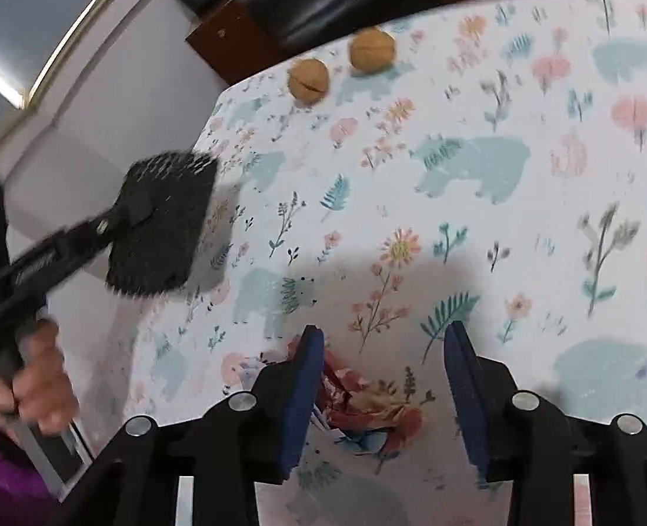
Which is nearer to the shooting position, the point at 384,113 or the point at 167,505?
the point at 167,505

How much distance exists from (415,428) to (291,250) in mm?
124

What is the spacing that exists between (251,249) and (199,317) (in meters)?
0.06

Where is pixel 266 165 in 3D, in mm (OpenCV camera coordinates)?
(-47, -76, 277)

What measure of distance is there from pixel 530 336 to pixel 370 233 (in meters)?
0.09

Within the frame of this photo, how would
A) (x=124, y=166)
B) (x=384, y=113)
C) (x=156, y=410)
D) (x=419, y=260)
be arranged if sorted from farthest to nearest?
(x=124, y=166) > (x=156, y=410) > (x=384, y=113) > (x=419, y=260)

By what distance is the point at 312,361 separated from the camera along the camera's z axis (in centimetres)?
10.1

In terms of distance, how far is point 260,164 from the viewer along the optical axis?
28.4 centimetres

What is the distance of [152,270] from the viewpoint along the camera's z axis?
0.633 feet

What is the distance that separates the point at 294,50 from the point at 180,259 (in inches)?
36.44

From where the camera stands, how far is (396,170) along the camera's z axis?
0.617ft

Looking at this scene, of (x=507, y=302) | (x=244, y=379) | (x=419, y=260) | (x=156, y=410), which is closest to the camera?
(x=507, y=302)

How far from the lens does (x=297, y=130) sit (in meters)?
0.27

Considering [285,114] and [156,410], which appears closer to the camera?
[156,410]

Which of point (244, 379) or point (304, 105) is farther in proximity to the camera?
point (304, 105)

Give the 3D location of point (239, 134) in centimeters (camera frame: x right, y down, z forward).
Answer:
(-8.7, -12.5, 34.0)

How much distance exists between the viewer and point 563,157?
12.9 cm

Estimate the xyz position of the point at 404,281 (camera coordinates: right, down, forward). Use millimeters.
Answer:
(36, 8, 157)

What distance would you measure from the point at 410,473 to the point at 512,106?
0.585 ft

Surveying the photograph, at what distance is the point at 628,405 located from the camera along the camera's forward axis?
0.08 m

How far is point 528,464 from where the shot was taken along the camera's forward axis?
0.05 meters

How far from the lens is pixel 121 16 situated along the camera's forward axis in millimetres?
1139

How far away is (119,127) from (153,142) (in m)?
0.21
